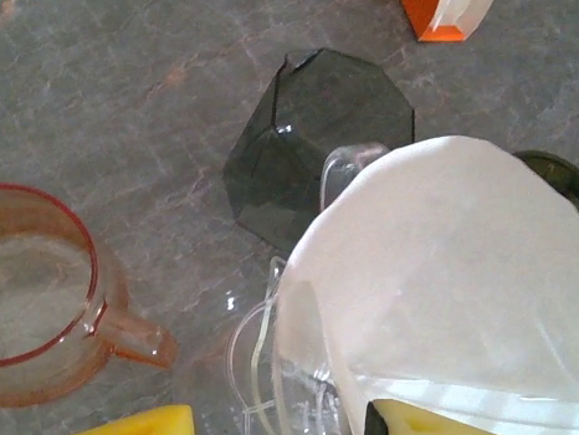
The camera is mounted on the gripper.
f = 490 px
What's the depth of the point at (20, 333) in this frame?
roughly 255 millimetres
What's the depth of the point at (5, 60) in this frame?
roughly 306 millimetres
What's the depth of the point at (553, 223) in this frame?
roughly 134 millimetres
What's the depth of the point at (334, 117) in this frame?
roughly 254 millimetres
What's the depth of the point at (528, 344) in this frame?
roughly 142 millimetres
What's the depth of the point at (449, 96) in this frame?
roughly 422 millimetres
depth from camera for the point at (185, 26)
roughly 359 millimetres
